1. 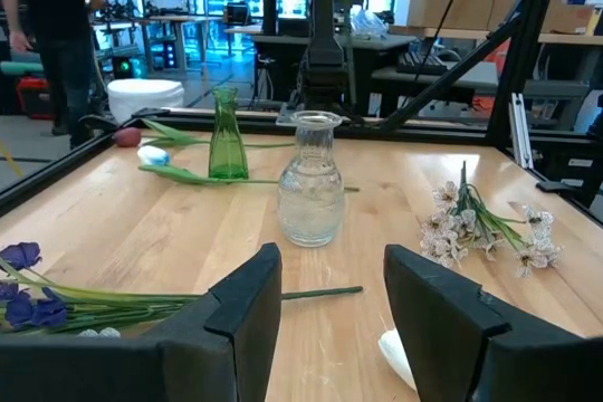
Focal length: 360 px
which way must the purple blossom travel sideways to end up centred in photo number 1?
Right.
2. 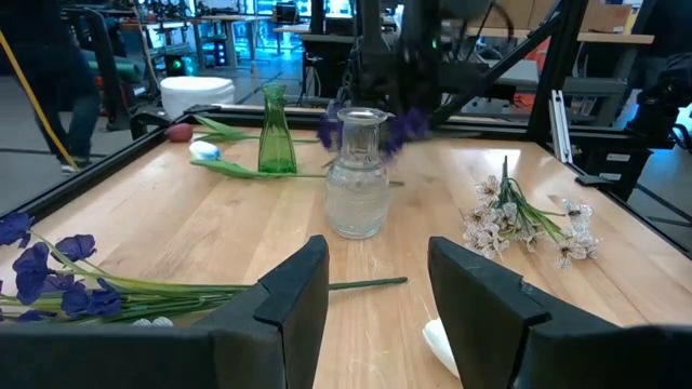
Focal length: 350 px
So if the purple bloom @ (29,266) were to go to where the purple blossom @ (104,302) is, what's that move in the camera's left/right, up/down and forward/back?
2.7 centimetres right / 3.0 centimetres down / 2.7 centimetres forward.
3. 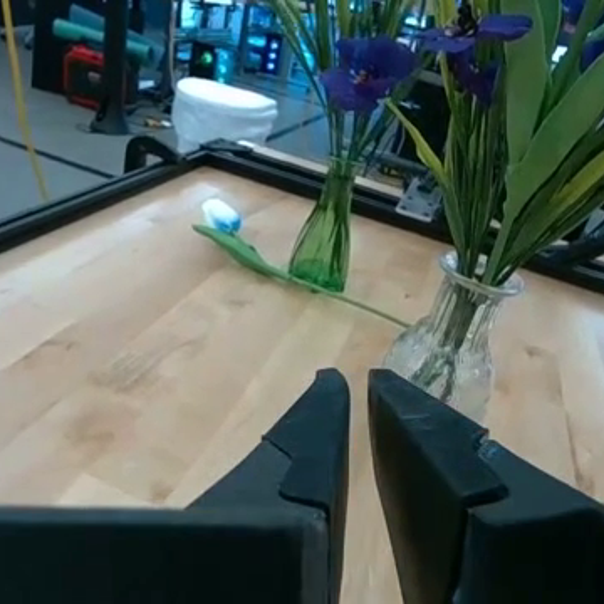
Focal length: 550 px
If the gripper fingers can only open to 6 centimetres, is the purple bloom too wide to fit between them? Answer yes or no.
No.
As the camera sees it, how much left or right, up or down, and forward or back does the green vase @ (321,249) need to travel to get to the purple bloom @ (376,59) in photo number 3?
1.0 centimetres right / 3.1 centimetres up / 33.4 centimetres back.
